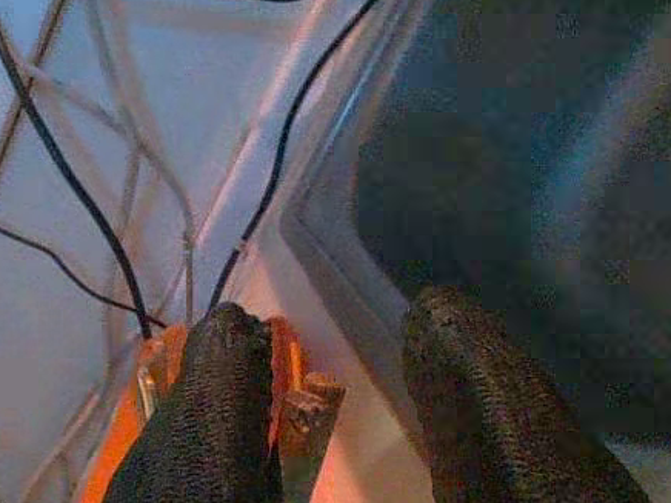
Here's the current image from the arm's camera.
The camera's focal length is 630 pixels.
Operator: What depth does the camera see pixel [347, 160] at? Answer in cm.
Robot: ~39.1 cm
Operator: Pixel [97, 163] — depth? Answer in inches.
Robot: ~17.4 in
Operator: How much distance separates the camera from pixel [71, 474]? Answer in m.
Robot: ~0.522 m
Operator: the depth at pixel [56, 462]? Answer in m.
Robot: ~0.515 m
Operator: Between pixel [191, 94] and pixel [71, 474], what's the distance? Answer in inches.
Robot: ~13.5 in
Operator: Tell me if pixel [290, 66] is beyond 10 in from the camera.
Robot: yes
